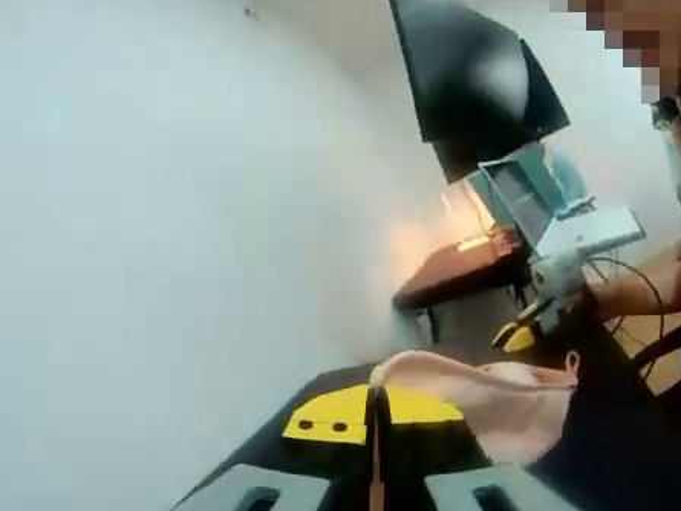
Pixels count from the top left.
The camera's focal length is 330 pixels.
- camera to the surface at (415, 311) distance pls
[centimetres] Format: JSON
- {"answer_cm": 143.0}
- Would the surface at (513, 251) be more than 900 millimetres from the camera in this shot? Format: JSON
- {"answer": true}
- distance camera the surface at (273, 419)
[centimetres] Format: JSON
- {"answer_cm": 65.4}
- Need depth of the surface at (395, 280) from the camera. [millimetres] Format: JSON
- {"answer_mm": 1475}
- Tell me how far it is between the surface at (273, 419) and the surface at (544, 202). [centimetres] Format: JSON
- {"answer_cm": 94.2}
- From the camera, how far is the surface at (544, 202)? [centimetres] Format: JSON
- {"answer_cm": 82.7}
